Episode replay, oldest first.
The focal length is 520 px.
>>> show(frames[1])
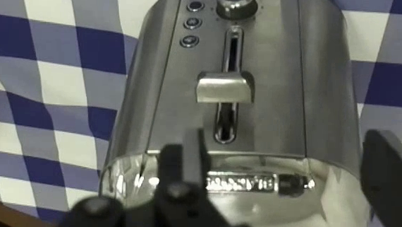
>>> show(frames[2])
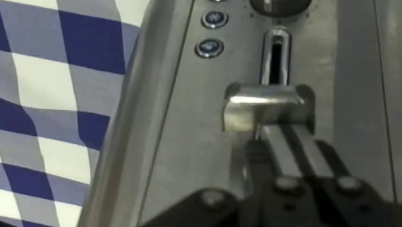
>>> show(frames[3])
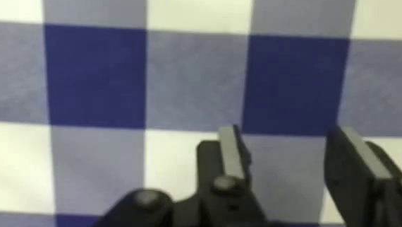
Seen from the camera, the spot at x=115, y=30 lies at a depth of 205 mm.
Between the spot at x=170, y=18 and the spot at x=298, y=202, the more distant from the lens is the spot at x=298, y=202.
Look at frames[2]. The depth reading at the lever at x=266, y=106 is 167 mm.
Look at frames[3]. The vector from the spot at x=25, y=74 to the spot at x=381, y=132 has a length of 152 mm.
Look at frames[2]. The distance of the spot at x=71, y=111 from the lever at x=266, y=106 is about 244 mm.
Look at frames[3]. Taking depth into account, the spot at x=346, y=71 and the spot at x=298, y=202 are 64 mm apart.
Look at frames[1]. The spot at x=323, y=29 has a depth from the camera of 322 mm.
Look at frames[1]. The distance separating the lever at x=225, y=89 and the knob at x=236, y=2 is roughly 82 mm.
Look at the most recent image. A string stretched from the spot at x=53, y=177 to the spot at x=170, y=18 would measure 89 mm.
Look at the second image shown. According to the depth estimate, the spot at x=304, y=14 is 215 mm from the camera.
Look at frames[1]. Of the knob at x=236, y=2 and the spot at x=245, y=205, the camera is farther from the knob at x=236, y=2.
